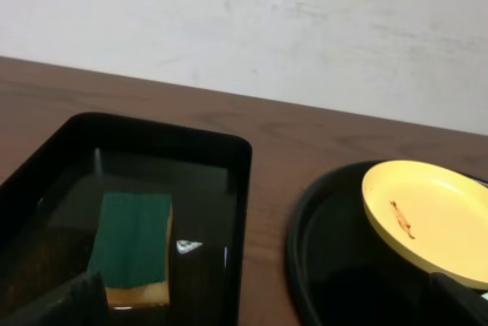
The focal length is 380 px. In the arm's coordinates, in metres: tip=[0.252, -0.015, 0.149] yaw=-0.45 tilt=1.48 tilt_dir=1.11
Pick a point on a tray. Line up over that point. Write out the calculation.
Tray: pixel (15, 252)
Going straight down, the gripper lands: below the picture
Gap right in the picture ≈ -0.156 m
Gap up in the picture ≈ 0.138 m
Picture right, in the arm's axes = (cos(yaw), sin(yaw)) = (cos(-0.45), sin(-0.45)) = (0.900, -0.435)
Picture up, in the arm's axes = (-sin(yaw), cos(yaw)) = (0.435, 0.900)
Move = gap right * picture right + gap up * picture up = -0.156 * (0.900, -0.435) + 0.138 * (0.435, 0.900) = (-0.080, 0.192) m
New position = tip + move = (0.252, -0.015) + (-0.080, 0.192) = (0.172, 0.177) m
Distance to move = sqrt((-0.080)^2 + 0.192^2) = 0.208 m
Lined up to begin with (within 0.02 m)? 0.208 >= 0.02, so no
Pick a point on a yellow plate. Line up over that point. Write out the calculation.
Yellow plate: pixel (444, 221)
Going straight down, the gripper lands: below the picture
Gap right in the picture ≈ 0.227 m
Gap up in the picture ≈ 0.250 m
Picture right, in the arm's axes = (cos(yaw), sin(yaw)) = (cos(-0.45), sin(-0.45)) = (0.900, -0.435)
Picture up, in the arm's axes = (-sin(yaw), cos(yaw)) = (0.435, 0.900)
Move = gap right * picture right + gap up * picture up = 0.227 * (0.900, -0.435) + 0.250 * (0.435, 0.900) = (0.313, 0.126) m
New position = tip + move = (0.252, -0.015) + (0.313, 0.126) = (0.565, 0.111) m
Distance to move = sqrt(0.313^2 + 0.126^2) = 0.337 m
Lined up to begin with (within 0.02 m)? 0.337 >= 0.02, so no
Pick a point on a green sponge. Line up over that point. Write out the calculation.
Green sponge: pixel (132, 238)
Going straight down, the gripper lands: below the picture
Gap right in the picture ≈ -0.072 m
Gap up in the picture ≈ 0.142 m
Picture right, in the arm's axes = (cos(yaw), sin(yaw)) = (cos(-0.45), sin(-0.45)) = (0.900, -0.435)
Picture up, in the arm's axes = (-sin(yaw), cos(yaw)) = (0.435, 0.900)
Move = gap right * picture right + gap up * picture up = -0.072 * (0.900, -0.435) + 0.142 * (0.435, 0.900) = (-0.003, 0.159) m
New position = tip + move = (0.252, -0.015) + (-0.003, 0.159) = (0.249, 0.144) m
Distance to move = sqrt((-0.003)^2 + 0.159^2) = 0.159 m
Lined up to begin with (within 0.02 m)? 0.159 >= 0.02, so no
